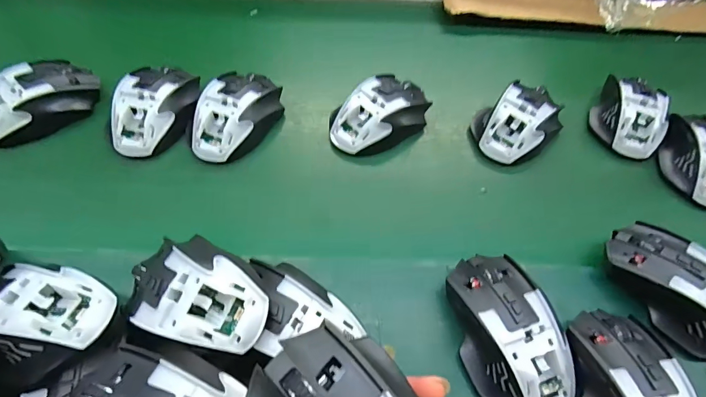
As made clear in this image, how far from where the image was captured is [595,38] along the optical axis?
591 mm

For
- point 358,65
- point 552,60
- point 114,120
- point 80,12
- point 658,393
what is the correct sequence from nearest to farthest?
1. point 658,393
2. point 114,120
3. point 80,12
4. point 552,60
5. point 358,65

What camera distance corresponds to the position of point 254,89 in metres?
0.405

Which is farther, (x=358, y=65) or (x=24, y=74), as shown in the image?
(x=358, y=65)

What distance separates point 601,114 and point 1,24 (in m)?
0.795

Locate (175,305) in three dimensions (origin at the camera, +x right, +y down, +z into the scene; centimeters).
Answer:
(-11.1, 6.7, 24.9)

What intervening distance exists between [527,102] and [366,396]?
1.126 ft

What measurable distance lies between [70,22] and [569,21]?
2.258 ft

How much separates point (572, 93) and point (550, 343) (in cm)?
52.2

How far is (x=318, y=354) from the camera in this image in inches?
7.06

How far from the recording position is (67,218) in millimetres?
445

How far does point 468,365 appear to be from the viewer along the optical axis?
0.283 m

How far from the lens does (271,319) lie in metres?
0.261

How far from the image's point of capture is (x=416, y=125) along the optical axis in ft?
1.381

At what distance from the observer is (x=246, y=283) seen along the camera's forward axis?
10.16 inches

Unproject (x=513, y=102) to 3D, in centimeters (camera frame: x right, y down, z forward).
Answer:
(16.4, -9.8, 40.7)

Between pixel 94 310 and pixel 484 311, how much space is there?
0.845ft

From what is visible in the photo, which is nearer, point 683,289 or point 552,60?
point 683,289

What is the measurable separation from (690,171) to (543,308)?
0.248 m

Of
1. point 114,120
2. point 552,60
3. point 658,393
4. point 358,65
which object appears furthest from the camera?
point 358,65

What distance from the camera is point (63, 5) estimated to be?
0.553 metres

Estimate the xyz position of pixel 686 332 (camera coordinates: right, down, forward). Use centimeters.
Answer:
(25.0, 10.0, 30.0)

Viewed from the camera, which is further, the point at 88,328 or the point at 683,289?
the point at 683,289
